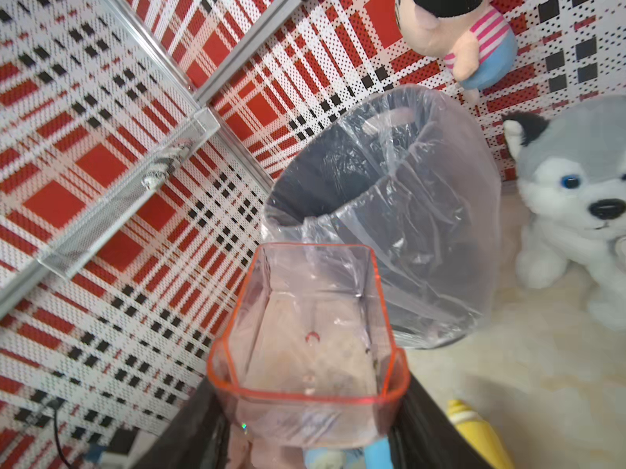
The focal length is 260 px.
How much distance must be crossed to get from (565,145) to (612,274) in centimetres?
14.9

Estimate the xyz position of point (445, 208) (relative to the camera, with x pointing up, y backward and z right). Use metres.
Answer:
(0.020, -0.220, 0.109)

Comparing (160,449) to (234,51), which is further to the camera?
(234,51)

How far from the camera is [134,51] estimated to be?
0.642 m

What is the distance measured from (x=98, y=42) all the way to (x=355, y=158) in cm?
67.4

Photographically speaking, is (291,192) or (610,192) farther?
(291,192)

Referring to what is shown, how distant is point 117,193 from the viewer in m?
0.549

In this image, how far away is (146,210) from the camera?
63.0 cm

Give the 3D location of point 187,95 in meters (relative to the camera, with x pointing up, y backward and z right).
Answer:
(0.356, -0.703, -0.343)

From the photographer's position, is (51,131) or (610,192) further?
(51,131)

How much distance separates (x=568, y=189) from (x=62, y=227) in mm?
800

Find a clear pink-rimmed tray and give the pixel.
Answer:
[308, 337]

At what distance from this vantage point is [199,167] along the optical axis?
2.399 ft

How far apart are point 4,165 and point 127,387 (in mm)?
487

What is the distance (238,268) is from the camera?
0.805 m

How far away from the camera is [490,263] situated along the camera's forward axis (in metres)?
0.251

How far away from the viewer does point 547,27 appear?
0.361 meters

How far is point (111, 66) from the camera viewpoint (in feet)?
1.986

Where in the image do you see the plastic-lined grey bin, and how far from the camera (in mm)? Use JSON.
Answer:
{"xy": [434, 227], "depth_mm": 224}
